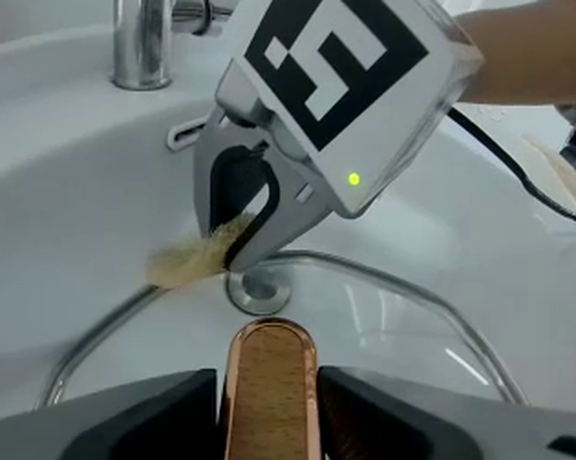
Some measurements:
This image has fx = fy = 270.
From where the camera is, is the surface at <134, 44> the more distant one compared to the surface at <205, 88>?
A. No B. Yes
A.
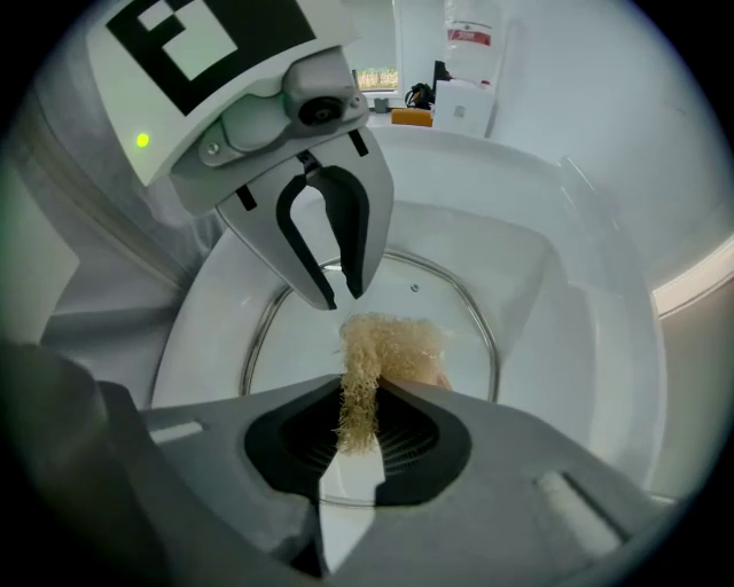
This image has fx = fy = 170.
From where the camera is, is the surface at <400, 134> the more distant one compared to the surface at <360, 350>?
A. Yes B. No
A.
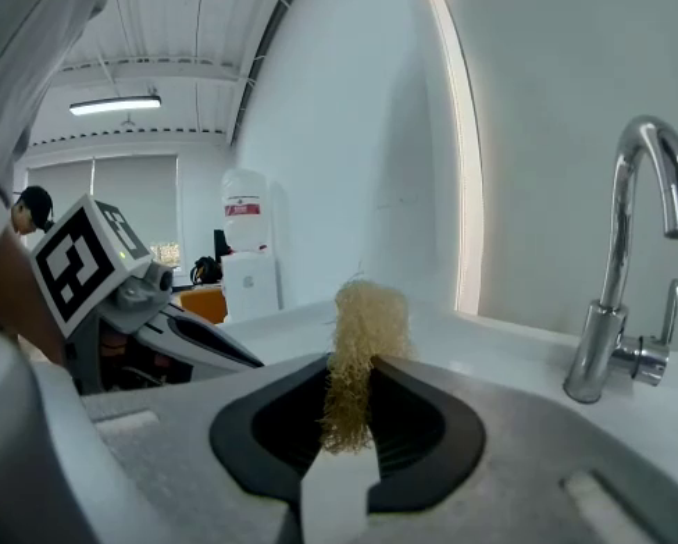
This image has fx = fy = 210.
From where the camera is, is the surface at <464, 369> the more distant one compared to the surface at <179, 256>?
A. No B. Yes
A.
